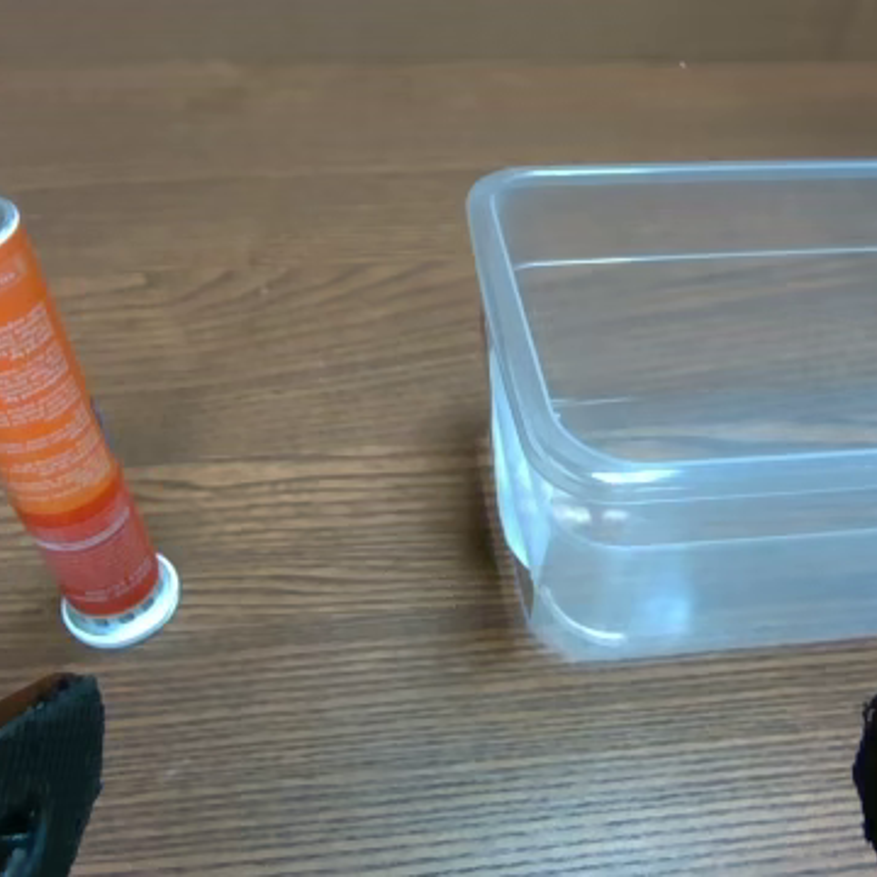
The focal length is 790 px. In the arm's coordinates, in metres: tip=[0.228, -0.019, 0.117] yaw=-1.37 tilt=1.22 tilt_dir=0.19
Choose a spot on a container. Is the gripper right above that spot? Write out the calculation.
Container: pixel (775, 486)
Spot straight below the gripper: below the picture
Offset right in the picture ≈ 0.070 m
Offset up in the picture ≈ 0.077 m
Picture right, in the arm's axes = (cos(yaw), sin(yaw)) = (cos(-1.37), sin(-1.37)) = (0.199, -0.980)
Picture up, in the arm's axes = (-sin(yaw), cos(yaw)) = (0.980, 0.199)
Move = offset right × picture right + offset up × picture up = 0.070 × (0.199, -0.980) + 0.077 × (0.980, 0.199) = (0.089, -0.053) m
Target = tip + move = (0.228, -0.019) + (0.089, -0.053) = (0.317, -0.072) m
Length of the move = √(0.089² + (-0.053)²) = 0.104 m
Lined up (within 0.02 m)? 0.104 ≥ 0.02, so no
